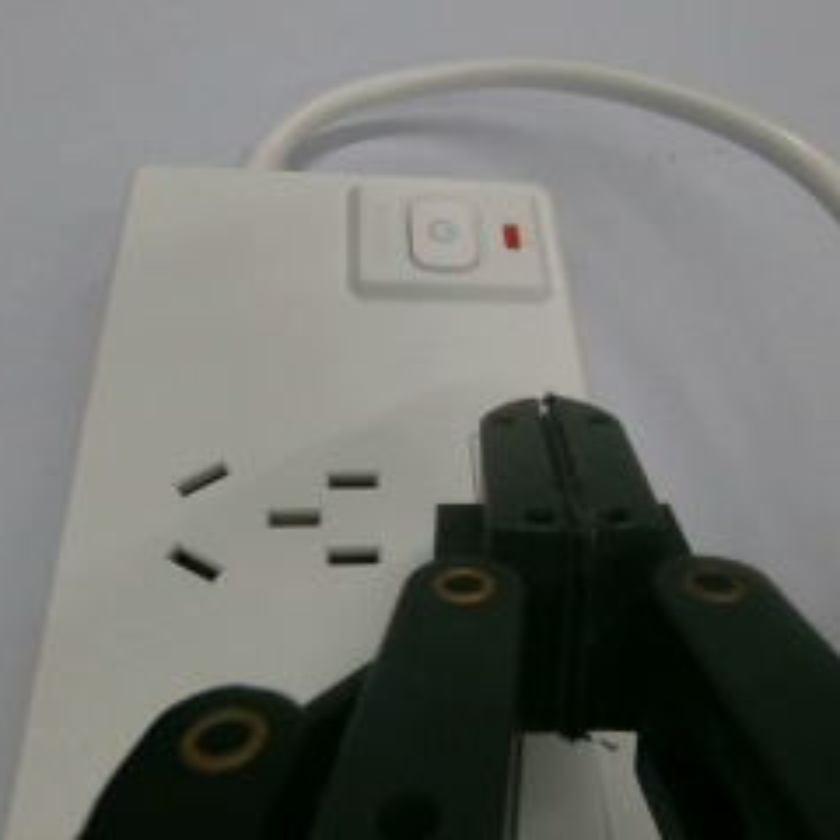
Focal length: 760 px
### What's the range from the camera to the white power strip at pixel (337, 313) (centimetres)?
around 13.7 centimetres

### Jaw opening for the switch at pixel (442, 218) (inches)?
around 0.5 inches

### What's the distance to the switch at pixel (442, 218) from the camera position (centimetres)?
around 14.8 centimetres

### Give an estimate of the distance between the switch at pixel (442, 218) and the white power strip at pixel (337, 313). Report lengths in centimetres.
around 3.0 centimetres

